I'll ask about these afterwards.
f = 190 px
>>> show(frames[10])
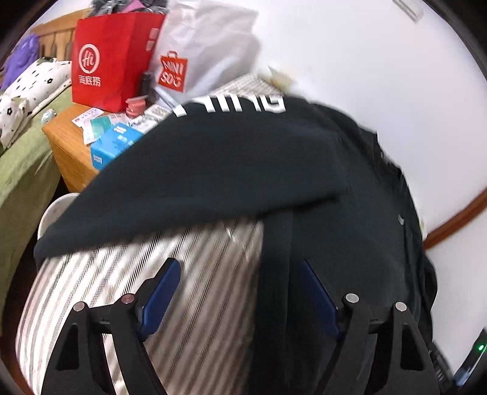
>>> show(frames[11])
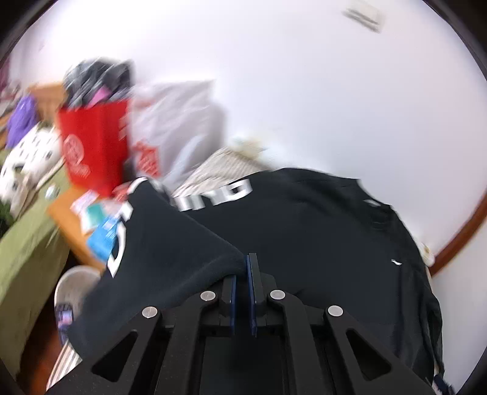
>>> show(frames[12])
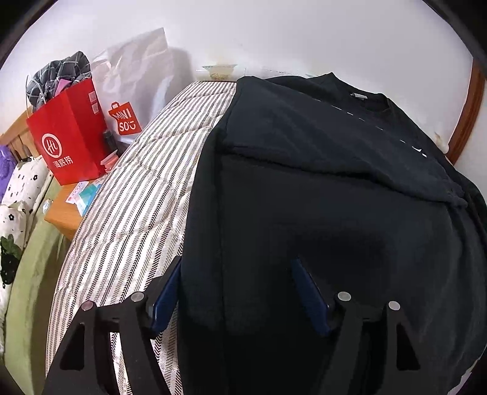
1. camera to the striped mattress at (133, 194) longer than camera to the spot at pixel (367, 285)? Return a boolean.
True
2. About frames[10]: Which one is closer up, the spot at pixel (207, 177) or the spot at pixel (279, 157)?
spot at pixel (207, 177)
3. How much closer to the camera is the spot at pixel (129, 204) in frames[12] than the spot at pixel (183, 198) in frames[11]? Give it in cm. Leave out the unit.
15.6
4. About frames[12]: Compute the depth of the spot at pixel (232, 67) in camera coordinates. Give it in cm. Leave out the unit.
33.6
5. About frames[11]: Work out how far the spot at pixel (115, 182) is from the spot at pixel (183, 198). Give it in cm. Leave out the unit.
27.4
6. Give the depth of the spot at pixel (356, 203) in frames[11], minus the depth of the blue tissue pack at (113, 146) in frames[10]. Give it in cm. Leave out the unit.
14.1
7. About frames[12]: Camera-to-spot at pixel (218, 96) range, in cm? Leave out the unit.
30.1
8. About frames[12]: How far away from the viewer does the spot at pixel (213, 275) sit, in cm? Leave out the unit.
10.1
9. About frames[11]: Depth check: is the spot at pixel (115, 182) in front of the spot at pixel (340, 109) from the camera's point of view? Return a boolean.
False
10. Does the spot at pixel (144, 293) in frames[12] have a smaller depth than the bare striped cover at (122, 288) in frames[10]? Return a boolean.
True
